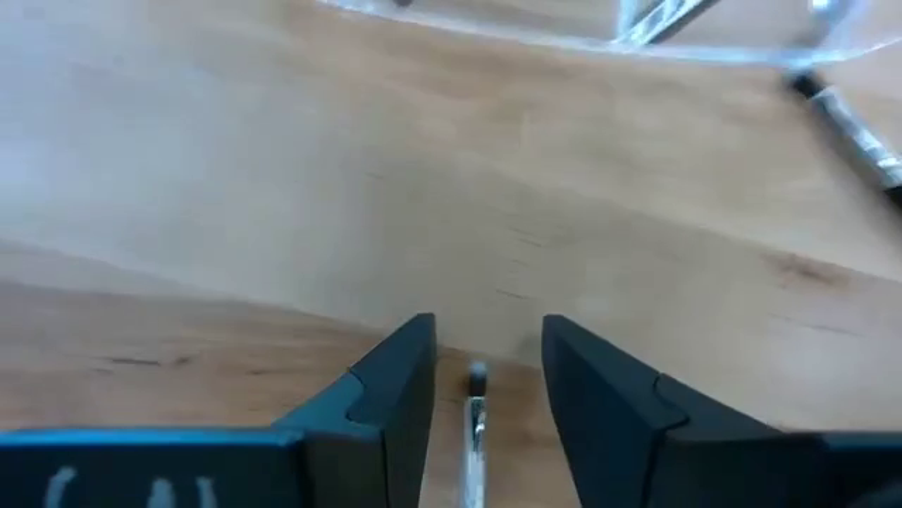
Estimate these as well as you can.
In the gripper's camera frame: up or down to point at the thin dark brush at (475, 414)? down
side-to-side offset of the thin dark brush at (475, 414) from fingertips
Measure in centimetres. left 0.5 cm
